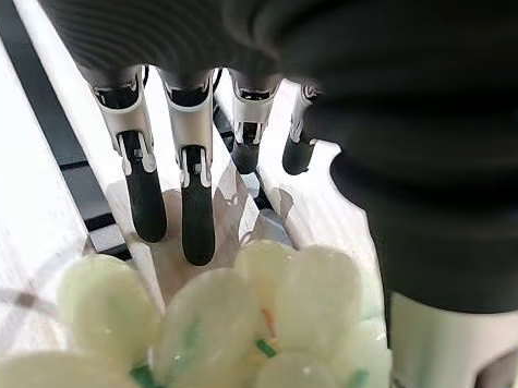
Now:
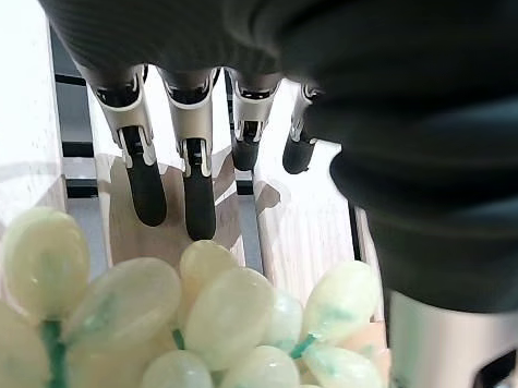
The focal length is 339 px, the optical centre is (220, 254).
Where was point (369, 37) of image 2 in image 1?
on the gripper
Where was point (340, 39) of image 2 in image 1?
on the gripper
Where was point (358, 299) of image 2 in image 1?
hidden
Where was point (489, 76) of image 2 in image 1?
on the gripper
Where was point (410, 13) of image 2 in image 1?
on the gripper
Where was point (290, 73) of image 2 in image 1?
on the gripper
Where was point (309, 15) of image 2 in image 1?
on the gripper
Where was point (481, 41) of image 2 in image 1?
on the gripper
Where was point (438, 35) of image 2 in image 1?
on the gripper
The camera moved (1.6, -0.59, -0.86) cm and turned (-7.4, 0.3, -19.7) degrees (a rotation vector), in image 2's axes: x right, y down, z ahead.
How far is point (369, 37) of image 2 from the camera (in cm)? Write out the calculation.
Same point in image 1: it moves with the camera, so can't triangulate
Estimated depth ≈ 4.2 cm
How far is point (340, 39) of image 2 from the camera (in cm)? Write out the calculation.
Same point in image 1: it moves with the camera, so can't triangulate
Estimated depth ≈ 4.4 cm
